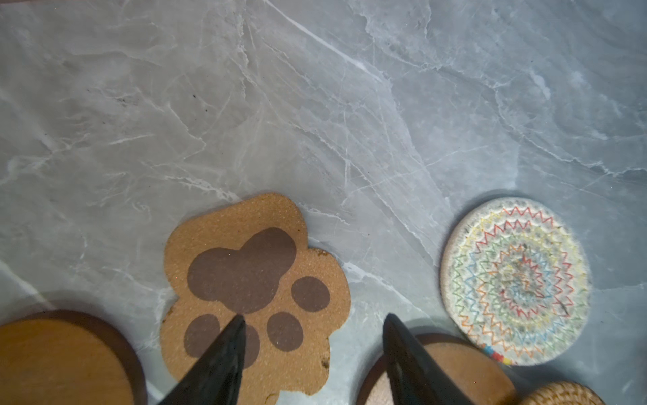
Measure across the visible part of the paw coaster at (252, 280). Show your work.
True span ≈ 10.7 cm
Opposite edges: (177, 294), (350, 304)
Apparent span = √((350 − 177)² + (304 − 294)²) = 173 px
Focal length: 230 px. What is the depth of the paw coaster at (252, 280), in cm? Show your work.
Distance = focal length × true span ÷ apparent span = 230 × 10.7 ÷ 173 = 14.2 cm
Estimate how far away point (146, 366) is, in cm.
14.2
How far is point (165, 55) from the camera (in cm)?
15.5
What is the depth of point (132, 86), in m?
0.152
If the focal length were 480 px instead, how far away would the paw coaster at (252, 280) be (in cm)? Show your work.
Distance = focal length × true span ÷ apparent span = 480 × 10.7 ÷ 173 = 29.7 cm
